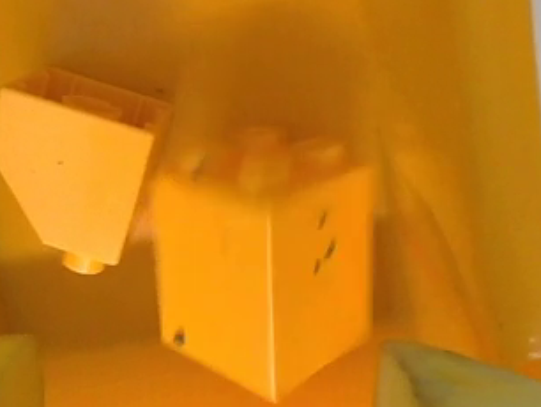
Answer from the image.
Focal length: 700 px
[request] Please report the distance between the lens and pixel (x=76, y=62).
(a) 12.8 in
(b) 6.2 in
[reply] (b) 6.2 in
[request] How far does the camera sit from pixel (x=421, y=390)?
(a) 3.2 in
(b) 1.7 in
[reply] (a) 3.2 in
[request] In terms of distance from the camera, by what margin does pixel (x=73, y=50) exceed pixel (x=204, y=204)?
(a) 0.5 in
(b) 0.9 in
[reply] (b) 0.9 in
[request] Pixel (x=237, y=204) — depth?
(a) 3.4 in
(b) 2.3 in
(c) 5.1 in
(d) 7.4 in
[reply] (c) 5.1 in
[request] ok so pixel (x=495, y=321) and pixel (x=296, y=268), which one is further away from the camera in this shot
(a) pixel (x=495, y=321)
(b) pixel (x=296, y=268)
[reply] (b) pixel (x=296, y=268)
